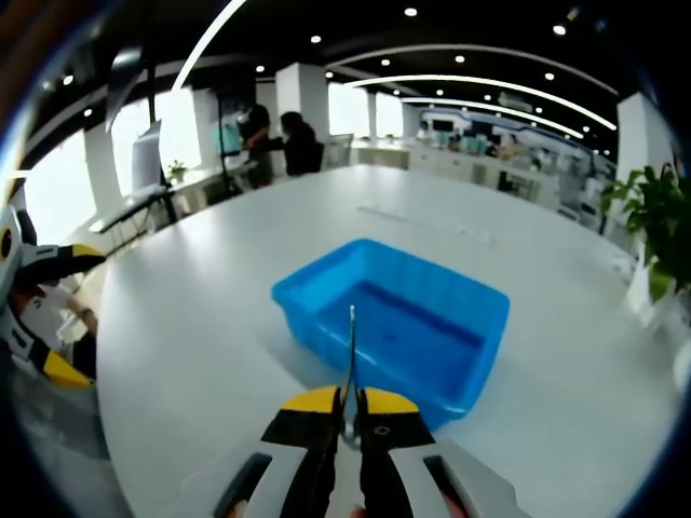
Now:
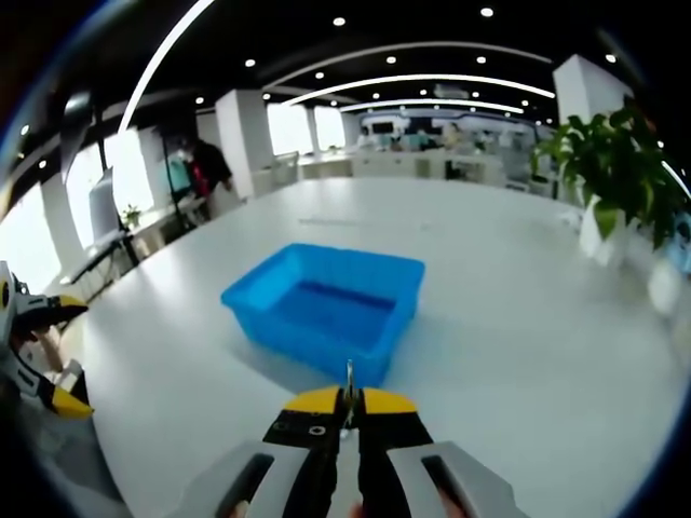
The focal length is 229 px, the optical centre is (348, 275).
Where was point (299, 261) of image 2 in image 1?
[365, 260]
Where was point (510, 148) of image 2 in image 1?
[566, 172]
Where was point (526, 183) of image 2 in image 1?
[577, 212]
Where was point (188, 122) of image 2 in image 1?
[247, 88]
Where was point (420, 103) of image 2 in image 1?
[483, 107]
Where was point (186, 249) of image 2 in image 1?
[228, 215]
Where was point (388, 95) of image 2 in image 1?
[451, 94]
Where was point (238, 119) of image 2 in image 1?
[297, 92]
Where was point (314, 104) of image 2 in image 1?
[377, 90]
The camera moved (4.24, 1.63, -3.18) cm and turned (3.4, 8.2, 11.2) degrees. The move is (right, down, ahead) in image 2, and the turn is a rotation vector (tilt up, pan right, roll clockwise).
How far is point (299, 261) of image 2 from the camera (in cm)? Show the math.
Same point in image 1: (365, 260)
Lens distortion: small
With the camera's turn undone = (365, 260) rotated by (-3.4, -8.2, -11.2) degrees = (330, 274)
Disparity in x = 330 - 299 = 31 px
Pixels from centre = 330 - 348 = -18 px
Depth = (focal length * move right - pixels from centre * move ahead) / disparity = (229 * 4.24 - (-18) * (-3.18)) / 31 = (970.96 - 57.24) / 31 = 913.72 / 31 = 29.5 cm
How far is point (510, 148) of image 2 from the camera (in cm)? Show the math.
Same point in image 1: (566, 172)
Lens distortion: too large to triangulate
Depth by eye ~ 164.3 cm
